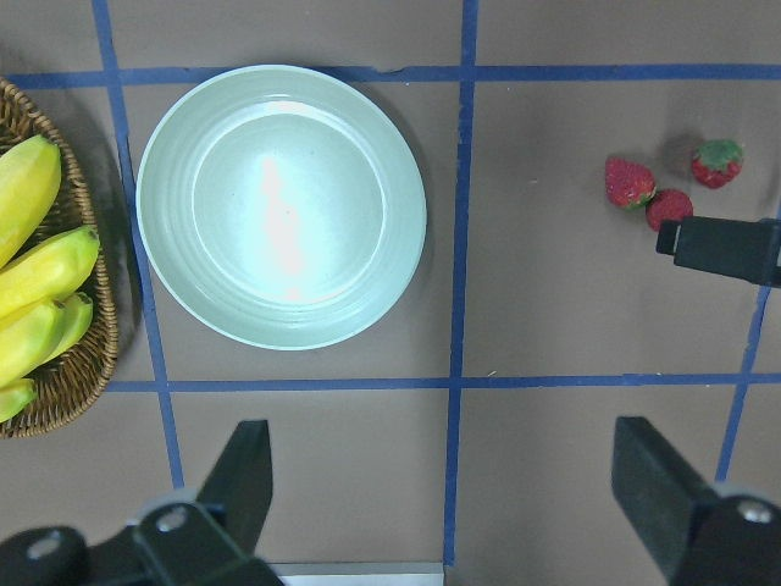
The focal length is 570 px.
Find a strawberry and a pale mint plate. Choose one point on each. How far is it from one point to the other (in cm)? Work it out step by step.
Strawberry: pixel (716, 161), depth ~ 38.1 cm
Pale mint plate: pixel (281, 202), depth ~ 40.6 cm
Offset in the image plane ~ 29.7 cm
Depth offset = 40.6 - 38.1 = 2.5 cm
Distance = sqrt(offset in the image plane**2 + depth offset**2) = sqrt(29.7**2 + 2.5**2) = 29.8 cm
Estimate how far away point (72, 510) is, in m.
0.51
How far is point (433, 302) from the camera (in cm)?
44.3
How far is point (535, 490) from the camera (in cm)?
50.8
